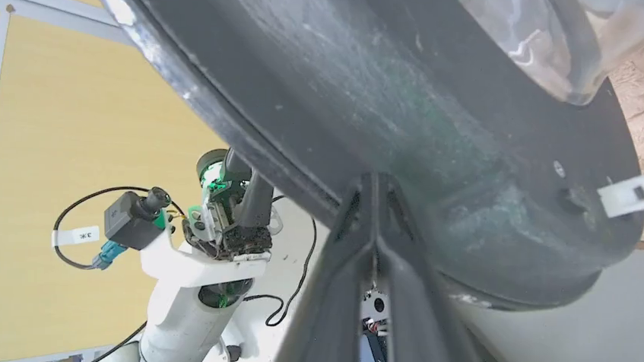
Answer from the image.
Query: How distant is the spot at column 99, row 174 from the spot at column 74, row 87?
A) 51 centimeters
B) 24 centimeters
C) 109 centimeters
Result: B
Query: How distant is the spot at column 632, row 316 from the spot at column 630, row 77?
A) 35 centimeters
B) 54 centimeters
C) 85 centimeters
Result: A
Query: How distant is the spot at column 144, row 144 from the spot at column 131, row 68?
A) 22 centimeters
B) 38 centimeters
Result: A
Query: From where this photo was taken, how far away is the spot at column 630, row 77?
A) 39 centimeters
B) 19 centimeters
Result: A
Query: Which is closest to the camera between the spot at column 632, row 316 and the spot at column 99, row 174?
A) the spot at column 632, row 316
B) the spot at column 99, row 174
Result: A
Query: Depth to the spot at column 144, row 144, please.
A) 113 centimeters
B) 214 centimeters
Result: A
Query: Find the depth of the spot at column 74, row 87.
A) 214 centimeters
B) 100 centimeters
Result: B
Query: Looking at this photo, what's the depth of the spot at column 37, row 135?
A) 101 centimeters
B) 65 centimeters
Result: A
